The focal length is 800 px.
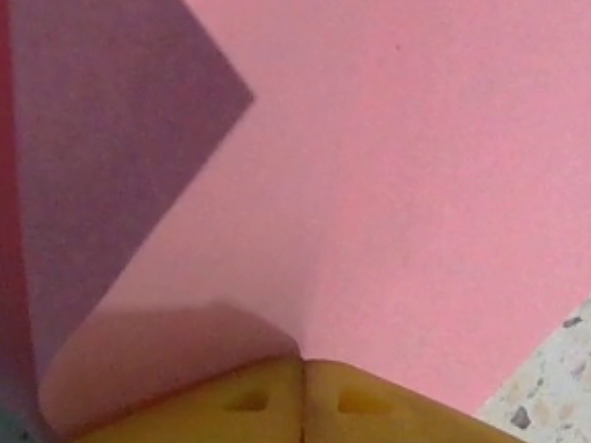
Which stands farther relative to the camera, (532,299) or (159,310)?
(532,299)

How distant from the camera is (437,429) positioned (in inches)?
3.02

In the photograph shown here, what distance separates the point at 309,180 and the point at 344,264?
0.038 ft

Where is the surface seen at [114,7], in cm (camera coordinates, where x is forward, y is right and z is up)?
(7.7, -1.8, 2.1)

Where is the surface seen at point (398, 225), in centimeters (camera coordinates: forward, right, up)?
(9.8, 1.2, 0.0)

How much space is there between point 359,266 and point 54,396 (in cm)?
3.7

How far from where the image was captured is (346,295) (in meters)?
0.097

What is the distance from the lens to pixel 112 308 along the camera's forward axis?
0.084 metres

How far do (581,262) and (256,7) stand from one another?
2.40 inches

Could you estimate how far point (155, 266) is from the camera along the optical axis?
85 millimetres

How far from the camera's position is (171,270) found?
86 millimetres

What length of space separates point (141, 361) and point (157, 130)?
0.024 m

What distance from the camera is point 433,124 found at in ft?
0.319

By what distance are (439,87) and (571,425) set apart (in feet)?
0.184

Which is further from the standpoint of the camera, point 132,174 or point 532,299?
point 532,299

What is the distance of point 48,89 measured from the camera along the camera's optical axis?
0.250ft

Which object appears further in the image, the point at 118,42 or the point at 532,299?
the point at 532,299

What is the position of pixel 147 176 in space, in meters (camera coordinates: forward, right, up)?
(0.082, -0.015, 0.005)

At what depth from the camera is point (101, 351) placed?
0.084 metres

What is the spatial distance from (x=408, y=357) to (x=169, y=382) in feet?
0.103

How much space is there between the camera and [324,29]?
8.7 centimetres
